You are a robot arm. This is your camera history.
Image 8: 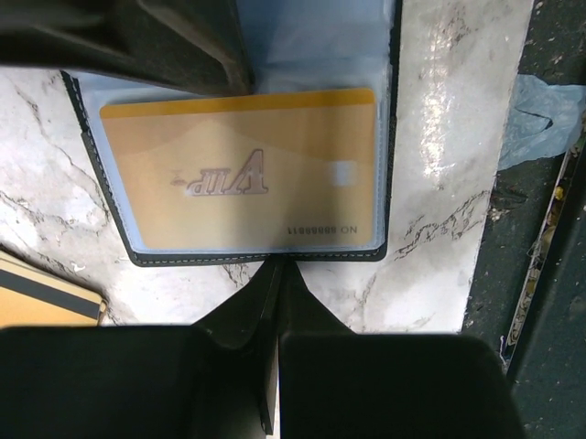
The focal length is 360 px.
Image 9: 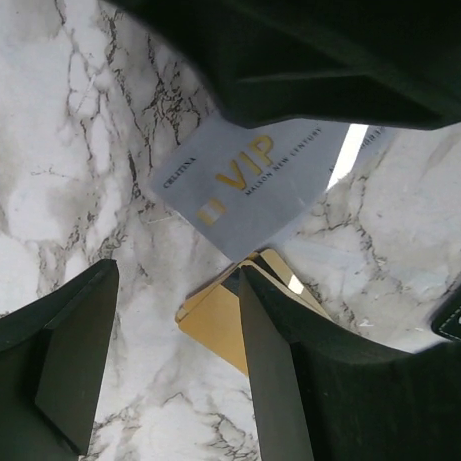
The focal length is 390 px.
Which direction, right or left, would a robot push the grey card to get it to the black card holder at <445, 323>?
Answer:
right
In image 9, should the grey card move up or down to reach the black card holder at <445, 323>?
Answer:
down
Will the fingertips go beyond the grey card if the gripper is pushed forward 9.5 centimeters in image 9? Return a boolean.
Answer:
true
